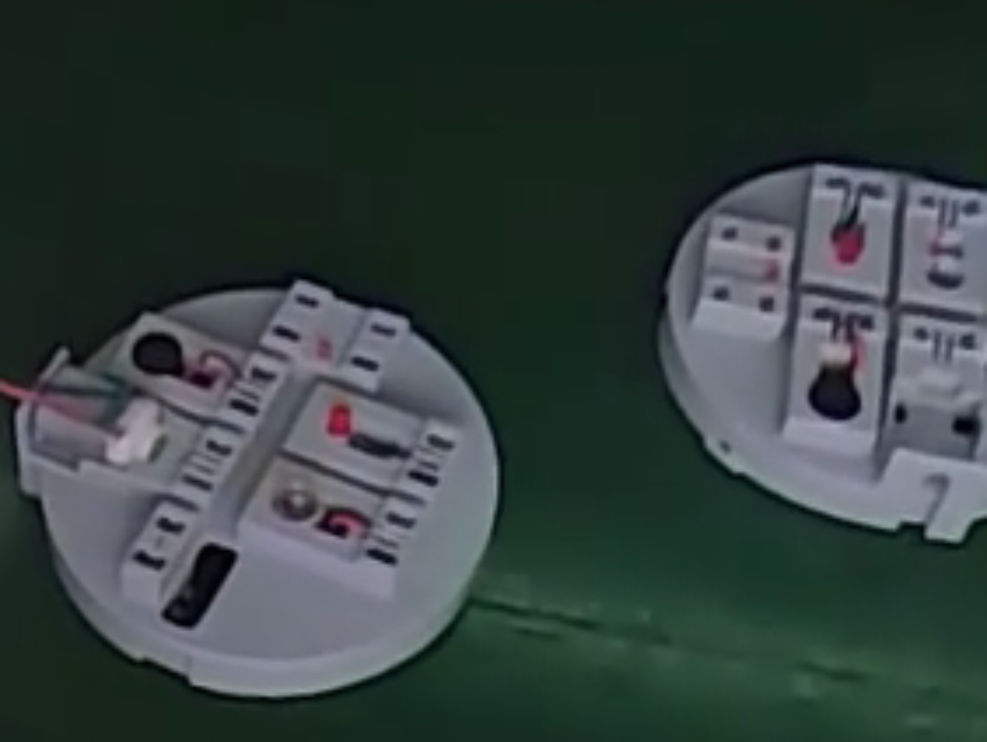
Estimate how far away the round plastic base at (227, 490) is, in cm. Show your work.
Edges: (18, 484), (500, 484)
Physical span ≈ 11.0 cm
Apparent span = 500 − 18 = 482 px
Focal length ≈ 1980 px
Depth = focal length × physical span / apparent span = 1980 × 11.0 / 482 = 45.2 cm
